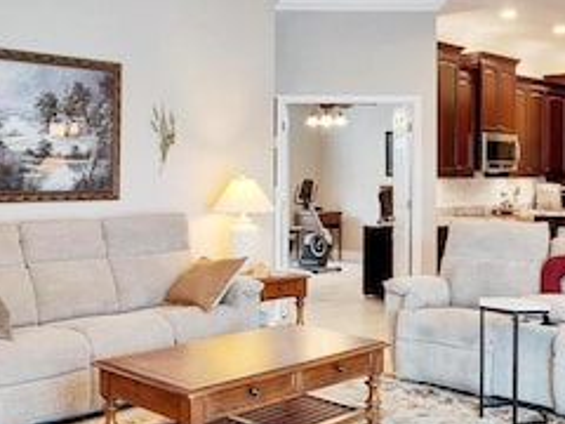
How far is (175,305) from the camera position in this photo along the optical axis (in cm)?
536

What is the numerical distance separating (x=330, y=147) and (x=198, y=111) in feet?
25.4

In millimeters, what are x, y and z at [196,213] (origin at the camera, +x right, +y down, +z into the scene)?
(-633, 18, 6292)

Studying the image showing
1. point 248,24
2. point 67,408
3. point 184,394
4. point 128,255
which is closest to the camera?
point 184,394

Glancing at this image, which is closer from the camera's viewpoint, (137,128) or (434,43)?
(137,128)

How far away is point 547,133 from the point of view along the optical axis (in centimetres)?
990

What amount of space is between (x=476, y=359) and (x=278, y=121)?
10.4 feet

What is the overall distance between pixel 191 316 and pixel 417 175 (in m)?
2.98

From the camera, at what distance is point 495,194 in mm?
9437

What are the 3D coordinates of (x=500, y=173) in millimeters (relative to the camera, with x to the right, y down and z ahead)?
(2273, -395, 8682)

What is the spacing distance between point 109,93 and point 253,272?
5.18 feet

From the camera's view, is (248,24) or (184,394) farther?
(248,24)

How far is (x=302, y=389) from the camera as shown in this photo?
11.9 feet

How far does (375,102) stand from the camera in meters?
7.26

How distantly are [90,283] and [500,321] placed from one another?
244 centimetres

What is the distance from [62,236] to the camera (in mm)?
5166

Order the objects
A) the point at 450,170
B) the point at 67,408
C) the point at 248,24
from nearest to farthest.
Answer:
the point at 67,408
the point at 248,24
the point at 450,170

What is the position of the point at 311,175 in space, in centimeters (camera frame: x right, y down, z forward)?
(50, -58, 1394)

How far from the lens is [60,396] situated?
4.33 m

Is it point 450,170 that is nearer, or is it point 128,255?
point 128,255

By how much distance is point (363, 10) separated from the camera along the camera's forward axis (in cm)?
724

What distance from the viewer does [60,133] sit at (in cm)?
548

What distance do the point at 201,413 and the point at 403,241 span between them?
15.4ft
